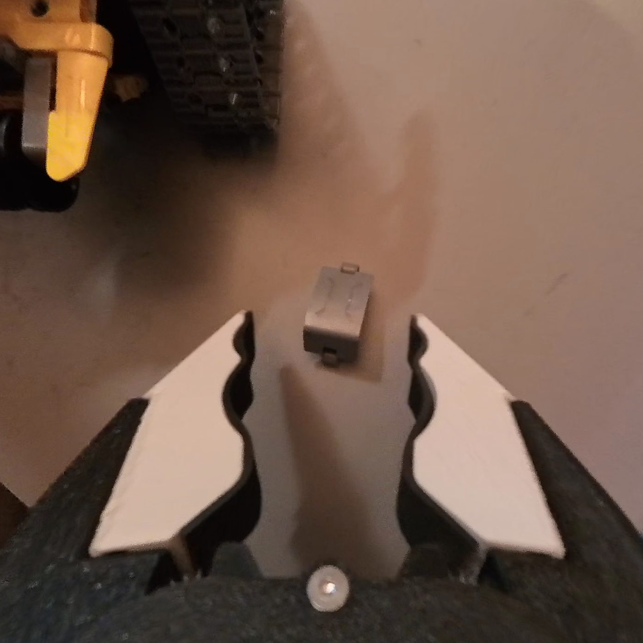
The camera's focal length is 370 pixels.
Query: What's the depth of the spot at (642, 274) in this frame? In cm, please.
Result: 16.7 cm
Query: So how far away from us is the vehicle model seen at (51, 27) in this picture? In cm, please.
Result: 12.3 cm
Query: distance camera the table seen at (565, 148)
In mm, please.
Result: 181 mm
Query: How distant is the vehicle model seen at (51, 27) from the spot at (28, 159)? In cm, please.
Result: 3.9 cm
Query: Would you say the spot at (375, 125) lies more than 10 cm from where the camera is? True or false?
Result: true
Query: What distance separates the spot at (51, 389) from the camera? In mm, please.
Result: 181 mm
